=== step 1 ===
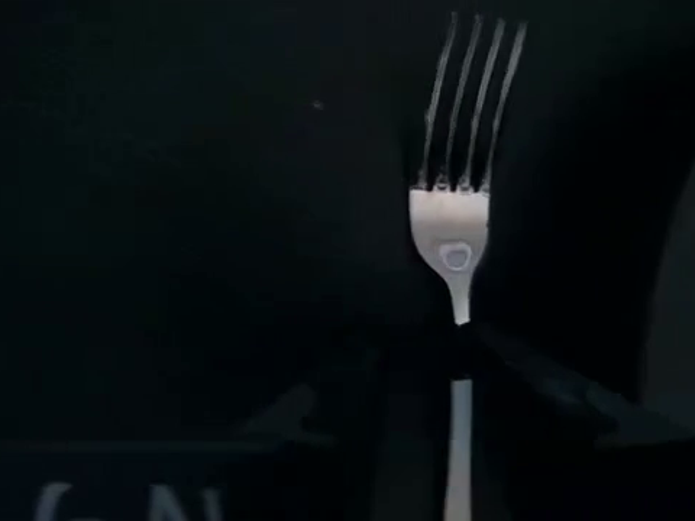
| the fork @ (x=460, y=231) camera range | 10.9 cm. |
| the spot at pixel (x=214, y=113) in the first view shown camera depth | 10.1 cm. |
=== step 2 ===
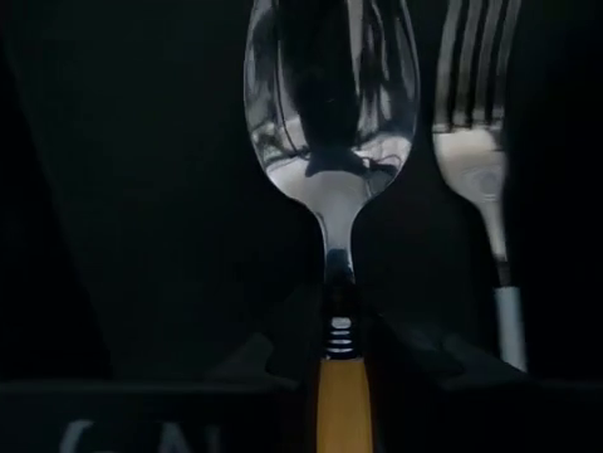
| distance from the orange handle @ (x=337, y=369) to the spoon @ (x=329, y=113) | 6.4 cm. |
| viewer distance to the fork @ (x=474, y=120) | 11.7 cm. |
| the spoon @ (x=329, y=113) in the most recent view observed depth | 10.4 cm. |
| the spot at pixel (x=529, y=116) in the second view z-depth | 11.7 cm. |
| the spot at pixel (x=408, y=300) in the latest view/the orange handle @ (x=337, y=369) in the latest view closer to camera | The orange handle @ (x=337, y=369) in the latest view. |
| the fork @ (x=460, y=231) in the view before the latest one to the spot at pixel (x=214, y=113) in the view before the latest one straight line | 6.0 cm. |
